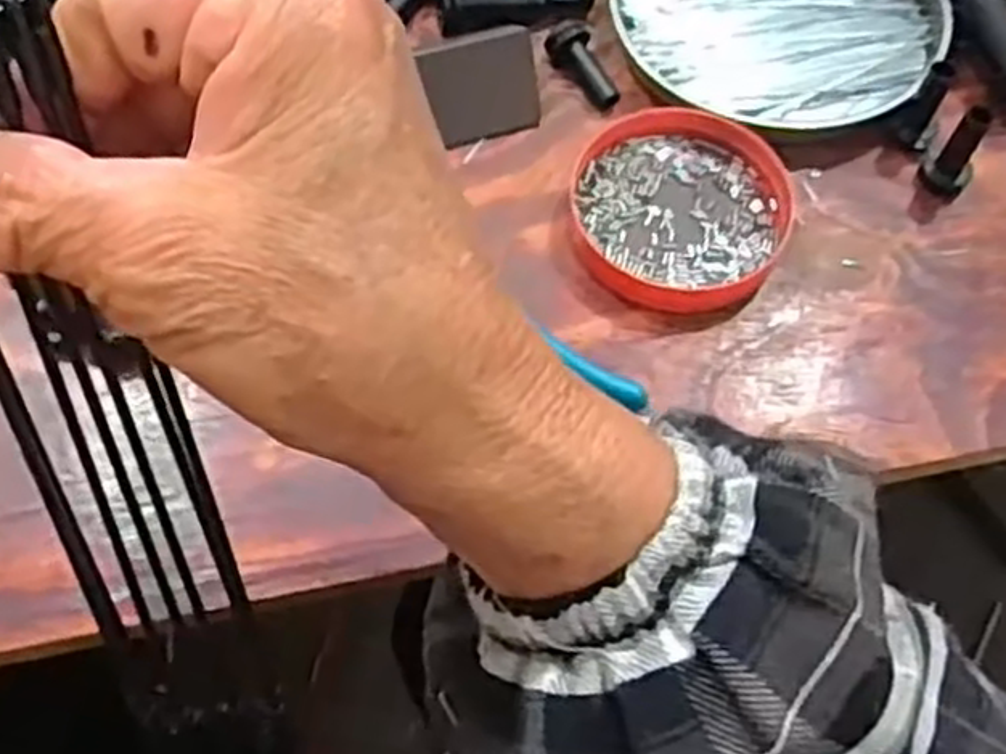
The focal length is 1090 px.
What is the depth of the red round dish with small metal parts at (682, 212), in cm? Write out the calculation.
Edges: (569, 210), (794, 210)
Physical size ≈ 8.5 cm
Size in pixels = 794 - 569 = 225 px
Depth = focal length * physical size / size in pixels = 1090 * 8.5 / 225 = 41.2 cm
